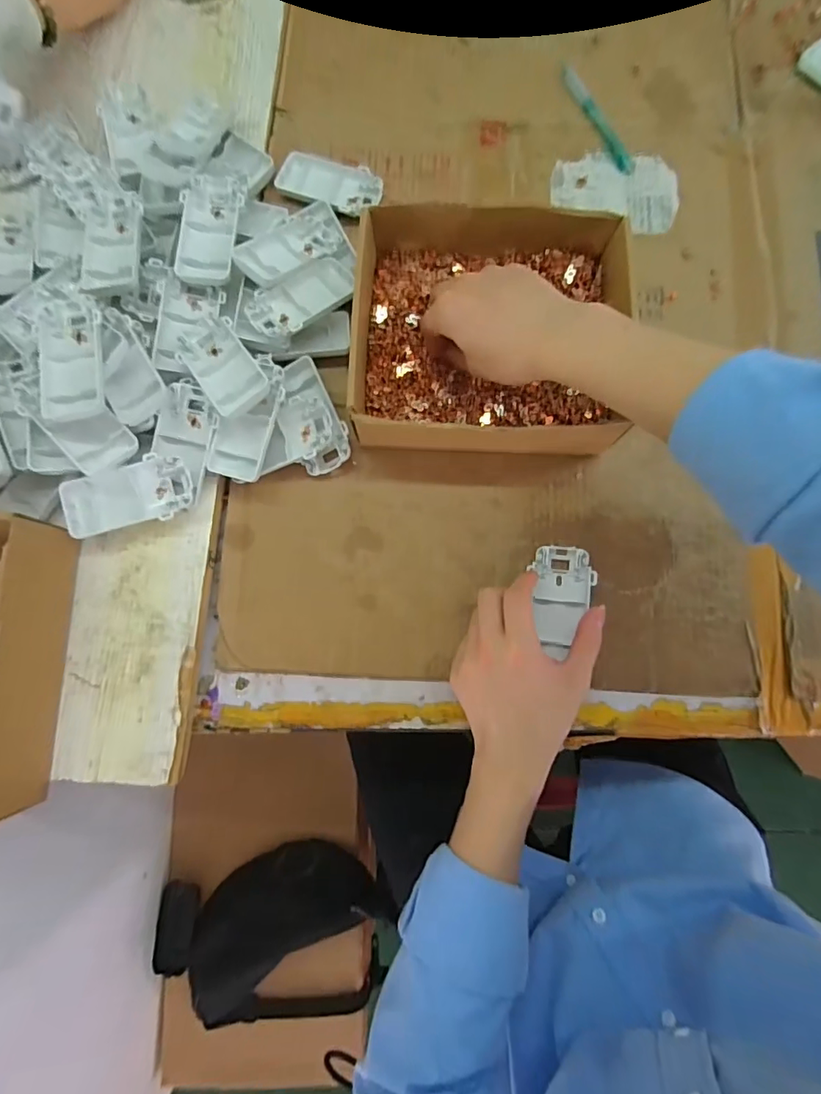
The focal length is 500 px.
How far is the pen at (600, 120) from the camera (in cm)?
48.2
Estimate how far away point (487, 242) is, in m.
0.378
